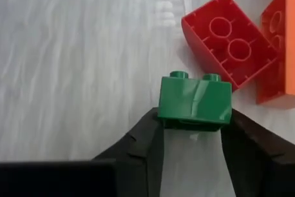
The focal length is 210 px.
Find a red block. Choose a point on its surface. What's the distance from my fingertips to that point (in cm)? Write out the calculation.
Where the fingertips would meet: at (192, 117), depth ≈ 10.9 cm
Red block: at (227, 39), depth ≈ 11.4 cm
Ahead = object depth − fingertip depth = 11.4 − 10.9 = 0.5 cm
Right of the fingertips ≈ 2.0 cm
Down from the fingertips ≈ -4.2 cm
Total distance = √(ahead² + right² + down²) = √(0.5² + 2.0² + (-4.2)²) = 4.7 cm
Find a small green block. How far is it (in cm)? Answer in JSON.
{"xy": [195, 101], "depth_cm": 8.7}
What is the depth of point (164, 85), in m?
0.09
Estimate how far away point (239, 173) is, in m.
0.08
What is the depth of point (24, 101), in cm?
12.2
